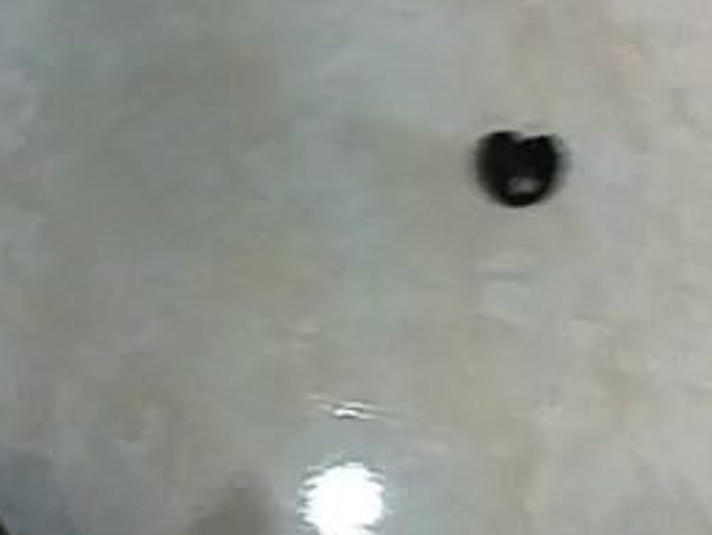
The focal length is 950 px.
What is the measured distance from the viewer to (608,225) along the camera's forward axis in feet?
0.96

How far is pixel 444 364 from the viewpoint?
0.886ft

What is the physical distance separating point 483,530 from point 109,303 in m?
0.12

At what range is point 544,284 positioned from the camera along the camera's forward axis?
0.28 meters

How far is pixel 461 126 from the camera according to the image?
287 millimetres

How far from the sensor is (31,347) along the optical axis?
0.807ft

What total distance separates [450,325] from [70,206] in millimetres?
113

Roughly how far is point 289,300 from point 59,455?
0.08 metres

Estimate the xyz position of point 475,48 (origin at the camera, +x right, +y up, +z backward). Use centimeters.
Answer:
(3.8, 6.9, -29.4)

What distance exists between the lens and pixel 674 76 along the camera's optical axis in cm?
30.9

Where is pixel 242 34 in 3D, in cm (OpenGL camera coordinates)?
(-3.4, 7.0, -27.8)

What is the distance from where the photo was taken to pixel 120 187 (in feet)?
0.85

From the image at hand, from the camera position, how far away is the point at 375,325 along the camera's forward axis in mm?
268

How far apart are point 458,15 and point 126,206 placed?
12.2cm

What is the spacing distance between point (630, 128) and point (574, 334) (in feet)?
0.24

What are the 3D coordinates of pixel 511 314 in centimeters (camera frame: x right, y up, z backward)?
(4.6, -1.4, -27.8)

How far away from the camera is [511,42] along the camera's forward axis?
29.8 centimetres

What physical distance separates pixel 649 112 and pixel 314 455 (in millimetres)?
157
